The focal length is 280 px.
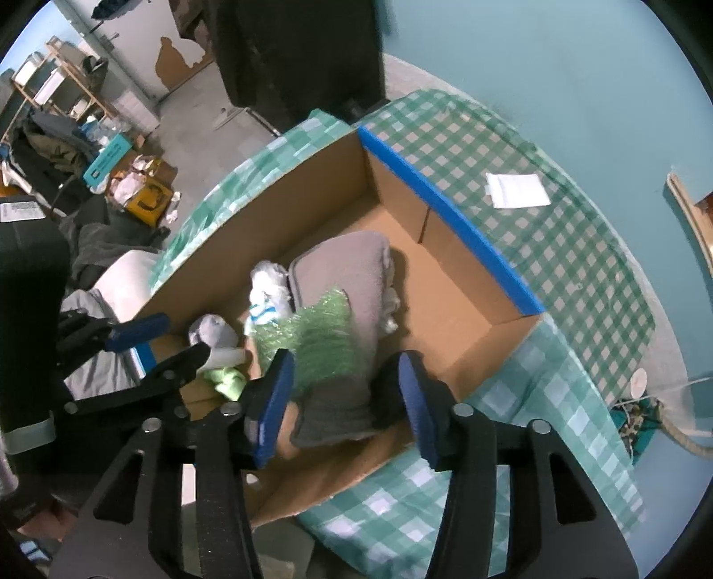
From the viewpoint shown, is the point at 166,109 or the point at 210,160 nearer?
the point at 210,160

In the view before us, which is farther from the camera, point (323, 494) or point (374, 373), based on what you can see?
point (374, 373)

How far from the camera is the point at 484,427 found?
0.220 feet

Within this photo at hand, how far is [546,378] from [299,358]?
0.912 feet

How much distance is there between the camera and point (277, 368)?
0.10 meters

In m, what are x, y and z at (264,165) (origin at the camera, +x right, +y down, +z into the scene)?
(-0.116, -0.176, 0.354)

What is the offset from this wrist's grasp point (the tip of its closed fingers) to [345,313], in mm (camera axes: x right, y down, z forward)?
(-1, -16, 95)

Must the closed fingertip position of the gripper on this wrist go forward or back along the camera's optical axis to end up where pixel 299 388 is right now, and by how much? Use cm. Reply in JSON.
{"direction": "forward", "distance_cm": 8.7}

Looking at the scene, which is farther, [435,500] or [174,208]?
[174,208]

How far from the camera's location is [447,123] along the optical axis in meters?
0.72

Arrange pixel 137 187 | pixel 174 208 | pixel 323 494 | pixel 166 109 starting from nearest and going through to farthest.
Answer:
pixel 323 494
pixel 137 187
pixel 174 208
pixel 166 109

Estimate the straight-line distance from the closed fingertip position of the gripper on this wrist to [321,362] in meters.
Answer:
0.08

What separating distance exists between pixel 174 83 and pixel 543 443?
9.769ft

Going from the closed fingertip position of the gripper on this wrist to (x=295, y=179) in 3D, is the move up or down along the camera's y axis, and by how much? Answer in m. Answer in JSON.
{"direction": "up", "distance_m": 0.135}

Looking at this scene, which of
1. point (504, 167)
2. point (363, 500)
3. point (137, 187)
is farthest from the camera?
point (137, 187)

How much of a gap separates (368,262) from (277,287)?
0.322 feet

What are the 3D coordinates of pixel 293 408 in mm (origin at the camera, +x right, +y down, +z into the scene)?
(-57, 132, 279)

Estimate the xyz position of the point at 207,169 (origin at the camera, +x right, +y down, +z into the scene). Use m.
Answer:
(-0.765, -0.660, 1.289)

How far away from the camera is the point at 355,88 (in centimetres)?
88.4

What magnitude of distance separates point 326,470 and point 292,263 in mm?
218

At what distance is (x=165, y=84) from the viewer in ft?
5.16

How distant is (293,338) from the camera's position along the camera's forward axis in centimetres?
22.4

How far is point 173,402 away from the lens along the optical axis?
108mm

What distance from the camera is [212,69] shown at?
5.329ft

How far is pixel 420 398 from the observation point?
0.289ft

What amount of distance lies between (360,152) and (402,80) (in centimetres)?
93.9

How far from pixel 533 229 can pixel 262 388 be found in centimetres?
75.6
